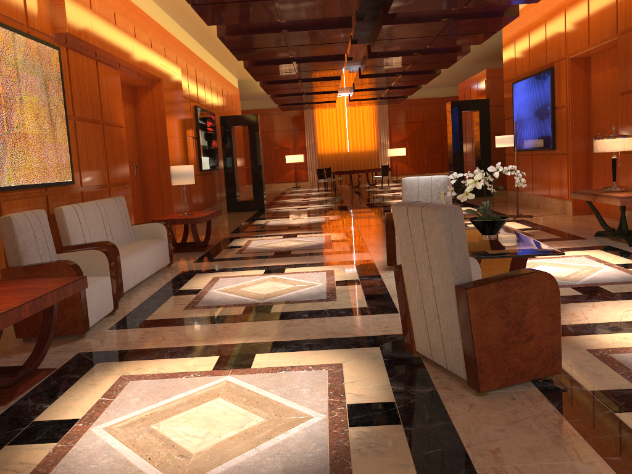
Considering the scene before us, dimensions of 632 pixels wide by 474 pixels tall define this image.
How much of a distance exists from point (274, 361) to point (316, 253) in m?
3.87

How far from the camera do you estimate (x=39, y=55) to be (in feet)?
17.6

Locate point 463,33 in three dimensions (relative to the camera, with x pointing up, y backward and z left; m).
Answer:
(3.21, -9.64, -2.60)

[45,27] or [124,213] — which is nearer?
[45,27]

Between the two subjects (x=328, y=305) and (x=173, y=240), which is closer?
(x=328, y=305)

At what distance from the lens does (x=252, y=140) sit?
1409 centimetres

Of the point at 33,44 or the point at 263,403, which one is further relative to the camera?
the point at 33,44

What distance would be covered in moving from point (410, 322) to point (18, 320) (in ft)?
7.22

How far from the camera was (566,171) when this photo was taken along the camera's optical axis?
9.37 meters

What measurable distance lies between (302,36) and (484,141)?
6798 mm

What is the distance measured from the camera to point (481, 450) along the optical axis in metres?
2.24

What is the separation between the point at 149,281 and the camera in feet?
20.0

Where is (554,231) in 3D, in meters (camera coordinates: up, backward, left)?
(-0.23, -7.81, -3.41)

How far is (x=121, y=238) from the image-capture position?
20.7 ft

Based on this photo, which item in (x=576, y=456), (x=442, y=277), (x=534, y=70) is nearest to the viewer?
(x=576, y=456)

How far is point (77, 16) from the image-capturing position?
6055 mm

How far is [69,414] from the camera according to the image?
2829mm

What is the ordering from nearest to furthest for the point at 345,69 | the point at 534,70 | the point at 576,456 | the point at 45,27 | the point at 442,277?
the point at 576,456, the point at 442,277, the point at 45,27, the point at 534,70, the point at 345,69

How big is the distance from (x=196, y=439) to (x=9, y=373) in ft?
4.70

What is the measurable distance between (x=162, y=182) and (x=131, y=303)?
4.54 m

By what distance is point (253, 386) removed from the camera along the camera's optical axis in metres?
3.03

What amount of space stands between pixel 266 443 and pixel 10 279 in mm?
2411

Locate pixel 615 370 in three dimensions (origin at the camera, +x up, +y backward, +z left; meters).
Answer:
(-0.83, -2.95, -1.61)
